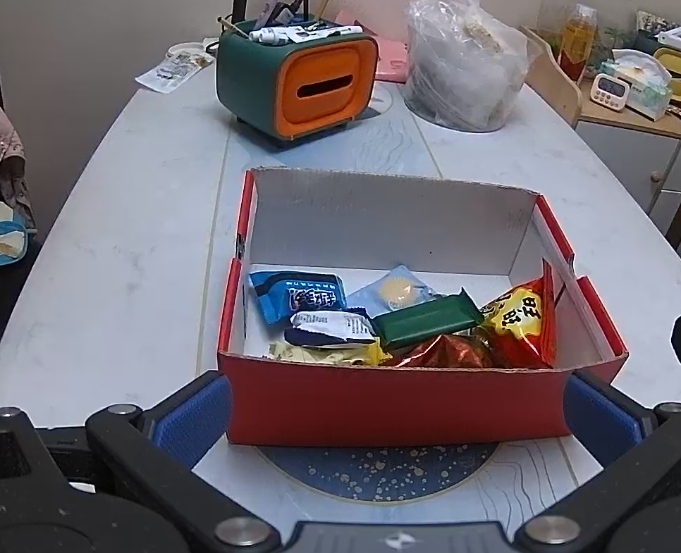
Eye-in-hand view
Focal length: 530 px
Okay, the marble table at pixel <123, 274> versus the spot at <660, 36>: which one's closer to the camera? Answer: the marble table at pixel <123, 274>
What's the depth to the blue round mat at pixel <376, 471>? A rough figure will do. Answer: 37 centimetres
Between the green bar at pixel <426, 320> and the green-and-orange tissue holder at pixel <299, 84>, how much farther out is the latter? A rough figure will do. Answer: 22 centimetres
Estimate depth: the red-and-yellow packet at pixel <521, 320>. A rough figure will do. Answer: 40 centimetres
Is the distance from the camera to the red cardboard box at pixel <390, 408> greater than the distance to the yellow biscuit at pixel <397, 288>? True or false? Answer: false
